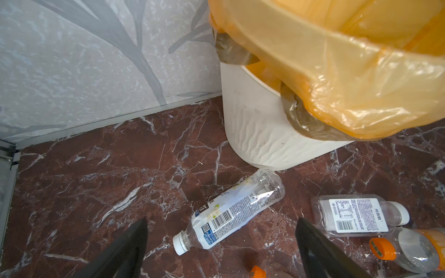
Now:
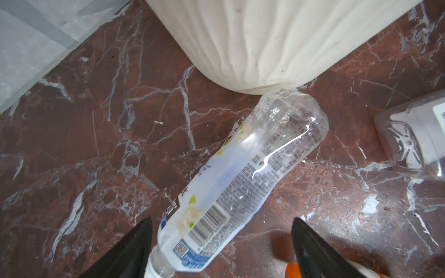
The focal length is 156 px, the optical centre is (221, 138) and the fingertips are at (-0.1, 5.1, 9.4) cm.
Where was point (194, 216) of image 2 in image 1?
[216, 212]
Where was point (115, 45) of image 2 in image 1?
[190, 116]
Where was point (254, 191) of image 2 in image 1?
[247, 210]
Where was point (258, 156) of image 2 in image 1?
[252, 194]
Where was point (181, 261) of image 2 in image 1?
[204, 234]
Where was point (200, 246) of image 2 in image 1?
[215, 229]
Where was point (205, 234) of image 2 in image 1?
[219, 223]
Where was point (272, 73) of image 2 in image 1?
[265, 161]
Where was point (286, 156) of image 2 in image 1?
[264, 198]
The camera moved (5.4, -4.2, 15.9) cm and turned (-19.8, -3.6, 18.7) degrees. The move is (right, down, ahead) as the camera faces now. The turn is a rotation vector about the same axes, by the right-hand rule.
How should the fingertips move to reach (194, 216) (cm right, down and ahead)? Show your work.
Same point in image 1: (216, 212)
Lens distortion: small
Without the rotation = (216, 212) rotated by (19.8, 3.6, -18.7) degrees = (239, 151)
Disparity in y = 151 - 216 = -65 px
Pixels from centre = 151 - 138 = 13 px
Depth = (focal length * move down - pixels from centre * move ahead) / disparity = (156 * (-4.2) - 13 * 15.9) / (-65) = (-655.2 - 206.7) / (-65) = -861.9 / (-65) = 13.3 cm
Right of the camera ~ -2.3 cm
Down from the camera ~ 6.2 cm
Offset = (right, down, depth) - fingertips = (-2.3, 6.2, 13.3) - (-0.1, 5.1, 9.4) = (-2.2, 1.1, 3.9) cm
Would closing now pinch that exact spot? no
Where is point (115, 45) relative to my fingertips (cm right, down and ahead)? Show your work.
Same point in image 1: (190, 116)
Lens distortion: small
Without the rotation = (190, 116) rotated by (19.8, 3.6, -18.7) degrees = (182, 69)
Disparity in x = 182 - 115 = 67 px
Pixels from centre = 182 - 221 = -39 px
Depth = (focal length * move right - pixels from centre * move ahead) / disparity = (156 * 5.4 - (-39) * 15.9) / 67 = (842.4 - (-620.1)) / 67 = 1462.5 / 67 = 21.8 cm
Right of the camera ~ -14.9 cm
Down from the camera ~ -12.1 cm
Offset = (right, down, depth) - fingertips = (-14.9, -12.1, 21.8) - (-0.1, 5.1, 9.4) = (-14.8, -17.2, 12.4) cm
Would closing now pinch that exact spot? no
